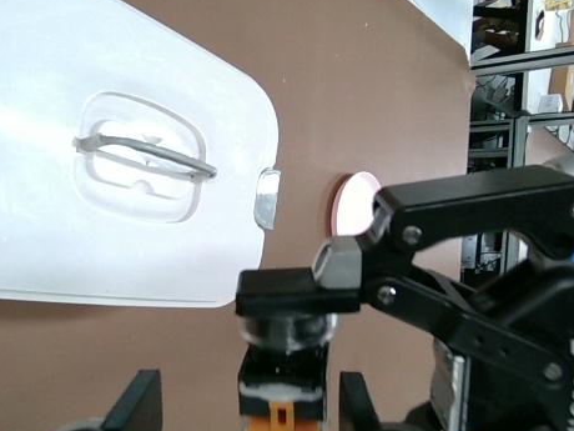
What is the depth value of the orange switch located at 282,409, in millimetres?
Approximately 159 mm
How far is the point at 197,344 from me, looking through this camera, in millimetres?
Approximately 645 mm
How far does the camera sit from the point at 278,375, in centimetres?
Approximately 15.9 cm
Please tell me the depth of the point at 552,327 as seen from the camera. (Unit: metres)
Approximately 0.164 m
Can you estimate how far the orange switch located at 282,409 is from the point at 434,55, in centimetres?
Approximately 118.0 cm
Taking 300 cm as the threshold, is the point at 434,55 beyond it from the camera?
No
